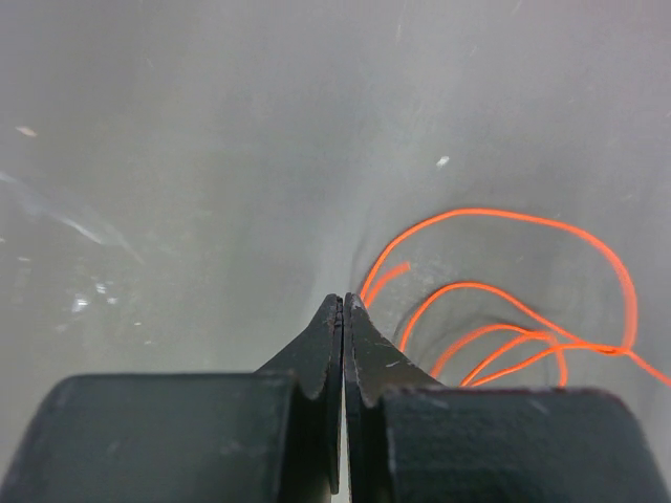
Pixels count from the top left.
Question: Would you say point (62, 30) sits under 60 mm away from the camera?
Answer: no

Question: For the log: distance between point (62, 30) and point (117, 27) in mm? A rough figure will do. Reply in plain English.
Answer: Somewhere around 21 mm.

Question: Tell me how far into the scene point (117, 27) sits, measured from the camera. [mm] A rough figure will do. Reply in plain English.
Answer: That's 162 mm.

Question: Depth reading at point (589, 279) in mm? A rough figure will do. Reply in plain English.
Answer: Depth: 202 mm.

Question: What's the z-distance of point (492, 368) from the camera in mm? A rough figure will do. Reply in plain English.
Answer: Maybe 197 mm.

